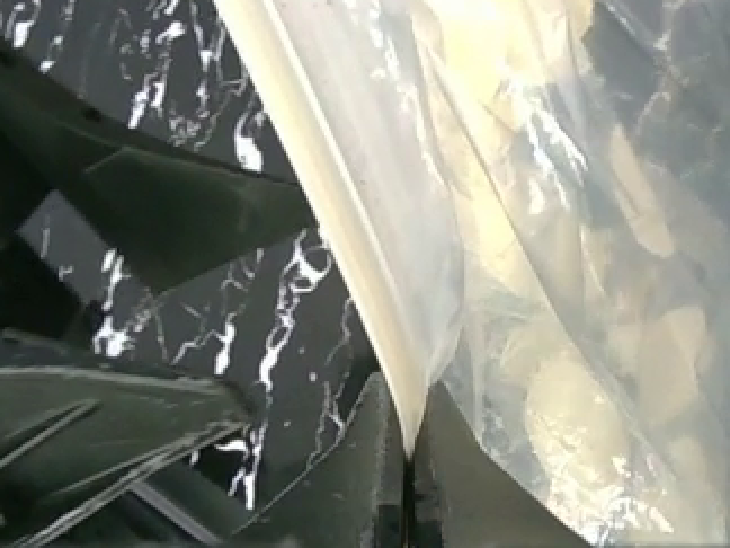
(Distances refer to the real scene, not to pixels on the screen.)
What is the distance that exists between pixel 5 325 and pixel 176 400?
100mm

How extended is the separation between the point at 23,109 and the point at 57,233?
32.3cm

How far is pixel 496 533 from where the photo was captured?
8.2 cm

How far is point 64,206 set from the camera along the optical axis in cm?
58.7

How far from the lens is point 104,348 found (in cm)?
55.1

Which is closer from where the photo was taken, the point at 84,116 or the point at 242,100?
the point at 84,116

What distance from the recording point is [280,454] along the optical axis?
1.514 ft

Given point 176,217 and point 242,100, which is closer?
point 176,217

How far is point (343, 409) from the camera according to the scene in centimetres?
43.9

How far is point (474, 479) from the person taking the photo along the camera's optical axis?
97mm

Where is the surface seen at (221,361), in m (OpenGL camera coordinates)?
(-0.078, -0.048, -0.490)

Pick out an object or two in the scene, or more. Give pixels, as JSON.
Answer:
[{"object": "zipper", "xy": [280, 73]}]

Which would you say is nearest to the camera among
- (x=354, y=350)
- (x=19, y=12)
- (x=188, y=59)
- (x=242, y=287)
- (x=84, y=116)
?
(x=84, y=116)

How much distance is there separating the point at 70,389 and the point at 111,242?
108mm

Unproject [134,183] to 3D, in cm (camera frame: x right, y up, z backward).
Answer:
(-7.5, 2.9, -29.3)

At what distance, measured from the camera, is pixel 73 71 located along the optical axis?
0.588 metres

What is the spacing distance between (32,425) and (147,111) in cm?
35.4

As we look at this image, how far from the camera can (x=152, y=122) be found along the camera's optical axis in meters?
0.539
